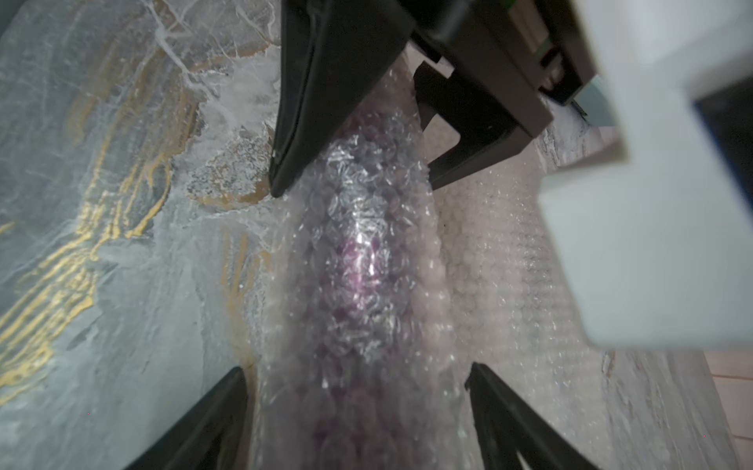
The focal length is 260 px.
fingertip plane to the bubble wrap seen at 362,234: 0.020 m
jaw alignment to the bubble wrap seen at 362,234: 0.001 m left, then 0.046 m up
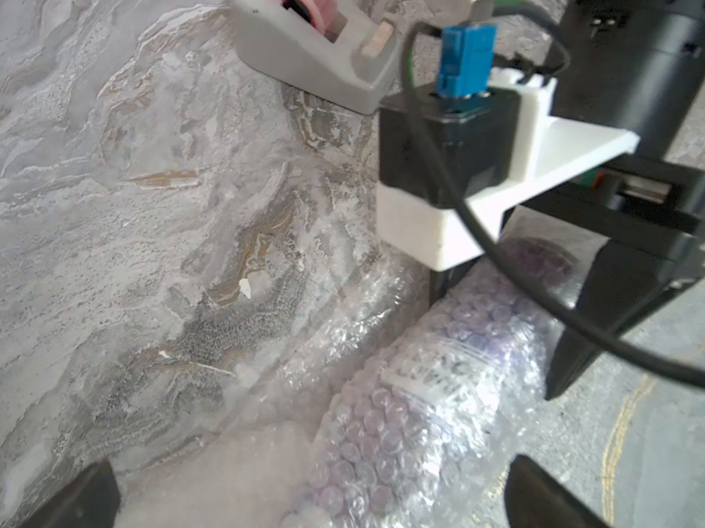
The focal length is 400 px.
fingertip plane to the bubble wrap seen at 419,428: 0.060 m
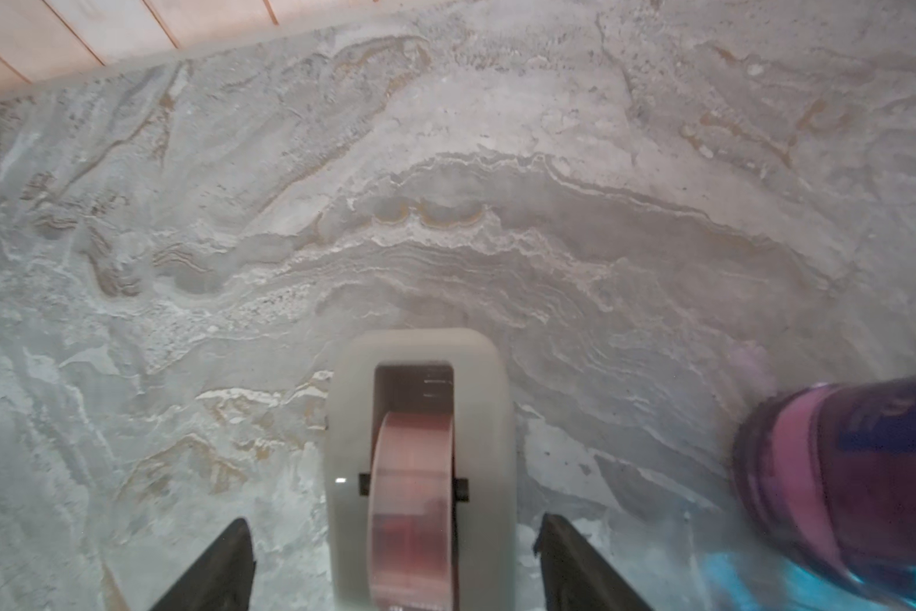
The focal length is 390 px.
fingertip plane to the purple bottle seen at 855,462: 0.008 m
